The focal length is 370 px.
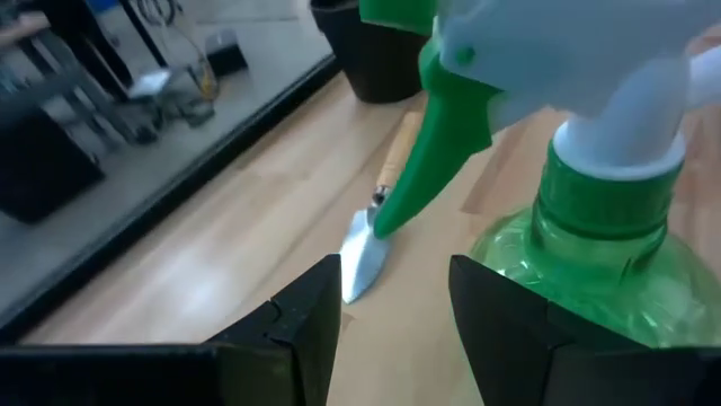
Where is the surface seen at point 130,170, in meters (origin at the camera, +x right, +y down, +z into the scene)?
(-1.498, -0.227, 2.321)

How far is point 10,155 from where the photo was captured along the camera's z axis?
6.386ft

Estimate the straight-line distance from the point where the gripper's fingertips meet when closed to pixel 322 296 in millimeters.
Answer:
37

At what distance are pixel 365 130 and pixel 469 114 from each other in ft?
0.863

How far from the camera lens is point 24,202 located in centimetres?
204.6

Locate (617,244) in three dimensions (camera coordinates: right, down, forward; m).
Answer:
(0.069, 0.010, 0.099)

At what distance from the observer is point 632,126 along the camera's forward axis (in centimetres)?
7.9

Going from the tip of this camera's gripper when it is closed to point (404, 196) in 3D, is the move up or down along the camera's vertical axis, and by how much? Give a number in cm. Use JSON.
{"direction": "up", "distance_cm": 2.2}

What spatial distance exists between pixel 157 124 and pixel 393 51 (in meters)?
2.884

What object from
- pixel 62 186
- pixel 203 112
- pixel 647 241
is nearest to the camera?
pixel 647 241

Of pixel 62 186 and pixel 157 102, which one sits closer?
pixel 62 186

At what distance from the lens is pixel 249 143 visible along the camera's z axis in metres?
0.370

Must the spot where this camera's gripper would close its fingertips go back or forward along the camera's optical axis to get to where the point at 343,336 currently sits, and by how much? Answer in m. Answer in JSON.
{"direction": "forward", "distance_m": 0.089}

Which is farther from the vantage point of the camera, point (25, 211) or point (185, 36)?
point (185, 36)

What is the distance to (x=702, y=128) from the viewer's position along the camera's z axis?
239 millimetres

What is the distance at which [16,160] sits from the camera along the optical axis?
1.969m

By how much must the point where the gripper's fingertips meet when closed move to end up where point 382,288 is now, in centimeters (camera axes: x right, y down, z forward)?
(0.1, 2.9, 10.4)

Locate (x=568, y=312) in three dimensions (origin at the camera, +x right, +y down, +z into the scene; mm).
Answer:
(39, 20, 69)

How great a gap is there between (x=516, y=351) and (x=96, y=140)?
3.433m

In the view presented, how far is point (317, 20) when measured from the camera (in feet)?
1.054

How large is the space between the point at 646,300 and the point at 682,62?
0.071 metres

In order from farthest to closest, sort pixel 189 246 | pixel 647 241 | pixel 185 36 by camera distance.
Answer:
1. pixel 185 36
2. pixel 189 246
3. pixel 647 241

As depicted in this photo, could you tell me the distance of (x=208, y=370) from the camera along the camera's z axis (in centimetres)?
3.6

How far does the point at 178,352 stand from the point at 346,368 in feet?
0.543

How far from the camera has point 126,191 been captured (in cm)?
214.5

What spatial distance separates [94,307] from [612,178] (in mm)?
322
